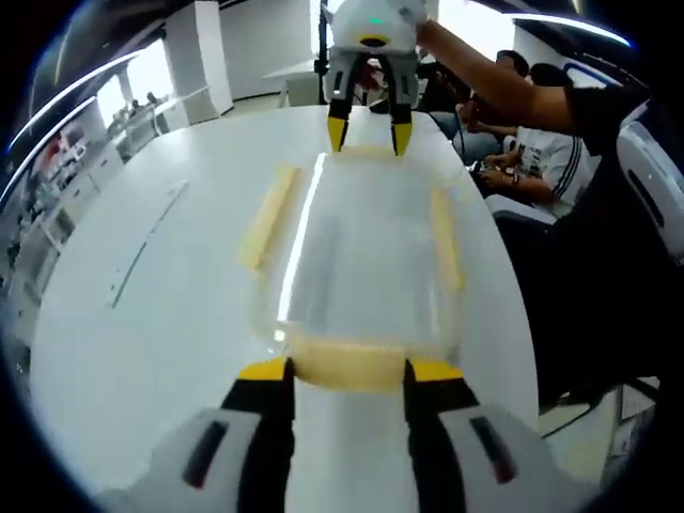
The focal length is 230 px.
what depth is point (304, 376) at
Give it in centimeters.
10.4 centimeters
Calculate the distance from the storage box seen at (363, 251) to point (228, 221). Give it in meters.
0.201 meters
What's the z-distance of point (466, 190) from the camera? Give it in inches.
13.6 inches
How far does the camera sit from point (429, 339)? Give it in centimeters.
19.8 centimeters
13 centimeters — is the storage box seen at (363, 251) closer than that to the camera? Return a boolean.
false
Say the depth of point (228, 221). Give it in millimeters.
294 millimeters
